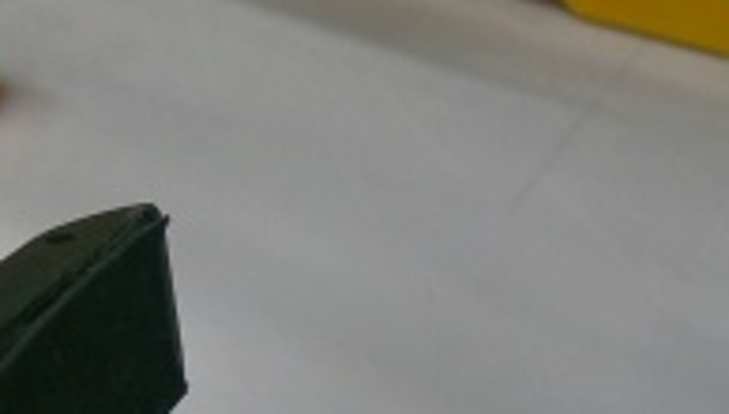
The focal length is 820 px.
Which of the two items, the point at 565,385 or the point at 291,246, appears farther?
the point at 291,246

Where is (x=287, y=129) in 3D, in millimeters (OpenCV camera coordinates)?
(-18, -20, 215)

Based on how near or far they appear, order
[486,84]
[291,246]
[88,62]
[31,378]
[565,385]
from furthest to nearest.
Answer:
[88,62], [486,84], [291,246], [565,385], [31,378]

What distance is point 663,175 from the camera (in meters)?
0.186

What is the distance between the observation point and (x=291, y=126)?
0.712 ft

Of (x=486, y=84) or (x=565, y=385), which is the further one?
(x=486, y=84)

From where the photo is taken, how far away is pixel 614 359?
149 millimetres

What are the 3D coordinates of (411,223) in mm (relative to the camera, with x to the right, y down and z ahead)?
(11, 4, 184)

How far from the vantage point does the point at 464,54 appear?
23.4 centimetres

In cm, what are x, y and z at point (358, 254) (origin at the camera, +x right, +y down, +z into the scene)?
(0.0, 1.0, 17.9)

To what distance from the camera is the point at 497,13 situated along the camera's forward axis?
0.249 metres

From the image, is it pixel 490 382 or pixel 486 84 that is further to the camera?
pixel 486 84

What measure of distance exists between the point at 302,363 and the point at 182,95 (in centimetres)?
10.1

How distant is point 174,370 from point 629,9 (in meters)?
0.183

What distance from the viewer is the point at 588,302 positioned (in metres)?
0.160

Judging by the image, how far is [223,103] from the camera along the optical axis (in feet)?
0.747

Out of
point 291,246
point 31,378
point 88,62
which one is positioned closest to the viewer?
point 31,378

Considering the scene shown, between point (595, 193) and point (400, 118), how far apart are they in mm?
57

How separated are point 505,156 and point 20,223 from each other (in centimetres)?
11.2

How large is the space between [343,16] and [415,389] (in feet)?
0.461

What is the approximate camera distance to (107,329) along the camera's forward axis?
0.078 metres

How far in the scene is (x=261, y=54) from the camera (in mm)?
244
